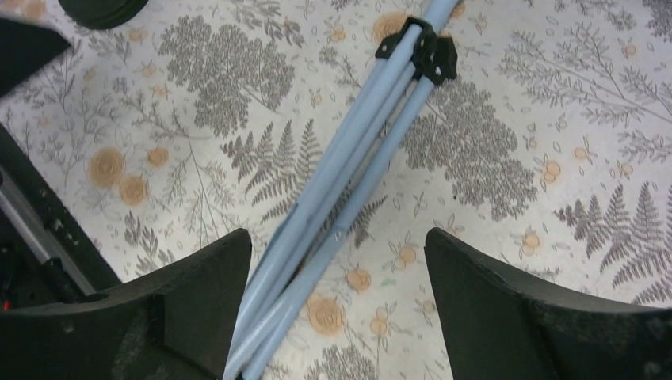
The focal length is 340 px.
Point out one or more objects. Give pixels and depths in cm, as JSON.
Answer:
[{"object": "folded tripod legs", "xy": [357, 151], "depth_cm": 26.0}, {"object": "black collar", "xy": [428, 52], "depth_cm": 25.7}]

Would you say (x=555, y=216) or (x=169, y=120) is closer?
(x=555, y=216)

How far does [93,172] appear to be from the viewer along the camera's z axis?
0.332 meters

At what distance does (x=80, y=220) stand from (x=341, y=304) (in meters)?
0.262

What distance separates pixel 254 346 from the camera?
24.6 cm

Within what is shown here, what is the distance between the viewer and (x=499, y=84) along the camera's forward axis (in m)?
0.286

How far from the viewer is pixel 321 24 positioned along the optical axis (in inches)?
12.67

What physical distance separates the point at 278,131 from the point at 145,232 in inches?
6.05

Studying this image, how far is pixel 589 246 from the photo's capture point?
25.4cm

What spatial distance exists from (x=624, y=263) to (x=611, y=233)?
22 millimetres

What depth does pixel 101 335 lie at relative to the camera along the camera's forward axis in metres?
0.057

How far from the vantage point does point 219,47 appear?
335 millimetres

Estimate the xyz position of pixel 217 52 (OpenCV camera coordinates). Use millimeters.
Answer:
(-119, -139, 334)

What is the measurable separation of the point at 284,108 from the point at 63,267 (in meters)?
0.260

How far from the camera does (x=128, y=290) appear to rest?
0.080 metres

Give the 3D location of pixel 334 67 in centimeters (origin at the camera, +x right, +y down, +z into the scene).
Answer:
(-0.5, -11.5, 31.2)

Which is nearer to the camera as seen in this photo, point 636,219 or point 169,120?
point 636,219

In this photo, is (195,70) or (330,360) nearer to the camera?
(330,360)
